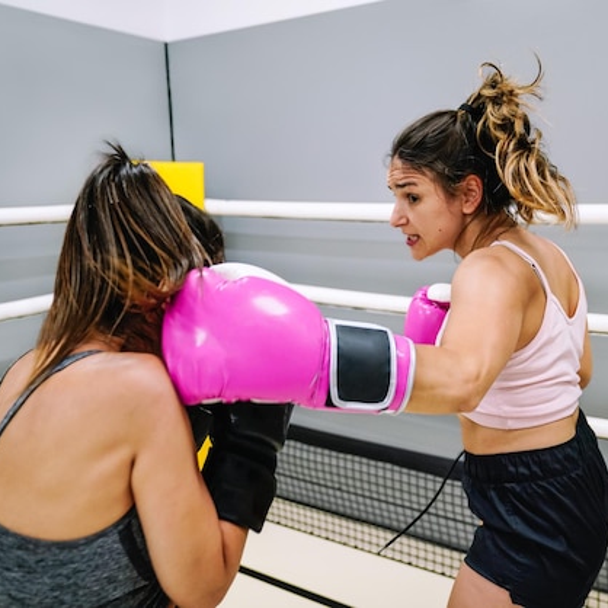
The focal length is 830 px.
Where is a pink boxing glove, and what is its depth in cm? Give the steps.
Pixel: (277, 348)
Opposite edges: (163, 319), (410, 380)
Size in the image = sqrt((410 - 163)^2 + (380 - 319)^2) = 254 px
Real size: about 29.1 cm
Depth = focal length * real size / size in the image = 830 * 29.1 / 254 = 95.1 cm
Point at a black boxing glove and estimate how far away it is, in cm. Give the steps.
Pixel: (245, 460)
Opposite edges: (236, 524), (252, 403)
Size in the image = sqrt((252 - 236)^2 + (524 - 403)^2) = 122 px
Real size: about 15.0 cm
Depth = focal length * real size / size in the image = 830 * 15.0 / 122 = 102.0 cm
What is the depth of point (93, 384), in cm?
89.6
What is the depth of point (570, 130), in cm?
170.9
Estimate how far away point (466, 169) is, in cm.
121.8
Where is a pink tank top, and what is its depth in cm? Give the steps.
Pixel: (538, 367)
Opposite edges: (517, 428), (575, 269)
Size in the image = sqrt((575 - 517)^2 + (428 - 269)^2) = 169 px
Real size: about 24.1 cm
Depth = focal length * real size / size in the image = 830 * 24.1 / 169 = 118.4 cm
